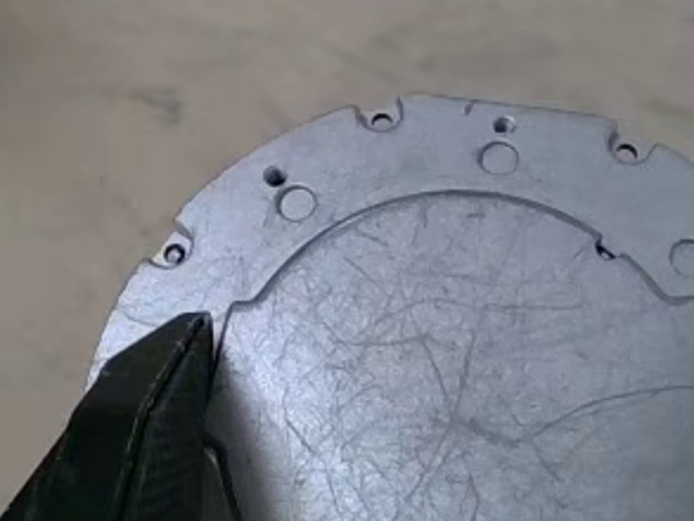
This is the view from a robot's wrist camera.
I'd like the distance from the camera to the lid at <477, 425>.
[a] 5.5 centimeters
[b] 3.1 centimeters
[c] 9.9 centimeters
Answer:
c
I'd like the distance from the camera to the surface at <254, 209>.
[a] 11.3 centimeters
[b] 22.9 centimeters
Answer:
a
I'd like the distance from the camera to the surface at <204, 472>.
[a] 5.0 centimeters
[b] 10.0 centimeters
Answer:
b
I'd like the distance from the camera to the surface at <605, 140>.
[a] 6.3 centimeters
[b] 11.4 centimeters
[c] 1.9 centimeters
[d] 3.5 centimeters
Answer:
b
